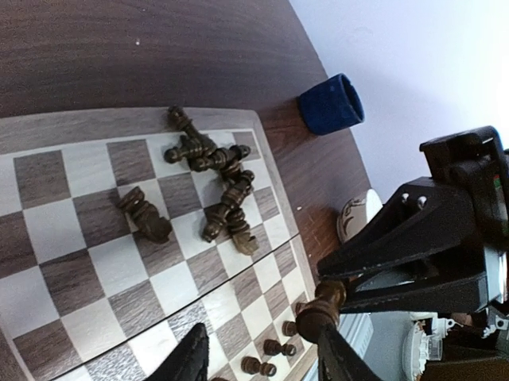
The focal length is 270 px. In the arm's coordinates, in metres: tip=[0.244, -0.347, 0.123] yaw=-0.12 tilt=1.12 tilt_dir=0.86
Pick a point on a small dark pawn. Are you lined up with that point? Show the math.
Small dark pawn: at (251, 365)
Where the gripper would land if lowered straight down: (157, 321)
Error right in the image ≈ 0.080 m
Error up in the image ≈ -0.035 m
Image right, in the arm's axes = (cos(yaw), sin(yaw)) = (cos(-0.12), sin(-0.12)) = (0.993, -0.120)
Image up, in the arm's axes = (-sin(yaw), cos(yaw)) = (0.120, 0.993)
Move = error right × image right + error up × image up = 0.080 × (0.993, -0.120) + (-0.035) × (0.120, 0.993) = (0.075, -0.044) m
Target = tip + move = (0.244, -0.347) + (0.075, -0.044) = (0.319, -0.391) m
Length of the move = √(0.075² + (-0.044)²) = 0.087 m
Lined up (within 0.02 m)? 0.087 ≥ 0.02, so no
